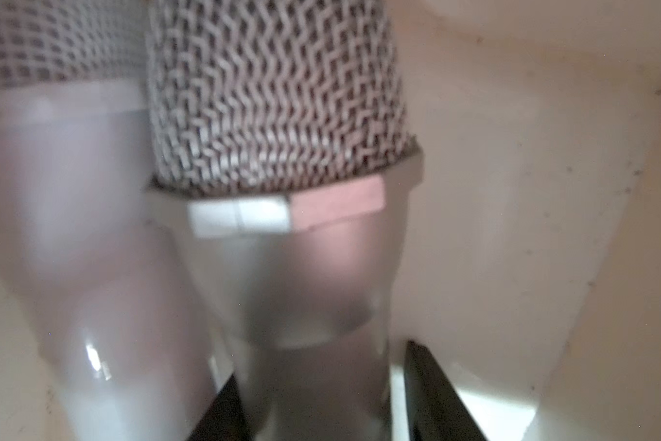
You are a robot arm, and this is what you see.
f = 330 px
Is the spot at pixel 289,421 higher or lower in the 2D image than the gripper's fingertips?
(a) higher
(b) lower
(b) lower
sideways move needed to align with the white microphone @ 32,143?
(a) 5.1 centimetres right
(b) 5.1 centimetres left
(b) 5.1 centimetres left
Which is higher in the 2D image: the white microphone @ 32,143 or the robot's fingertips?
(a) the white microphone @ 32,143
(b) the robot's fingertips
(a) the white microphone @ 32,143
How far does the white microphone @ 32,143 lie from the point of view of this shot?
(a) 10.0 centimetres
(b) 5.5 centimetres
(b) 5.5 centimetres
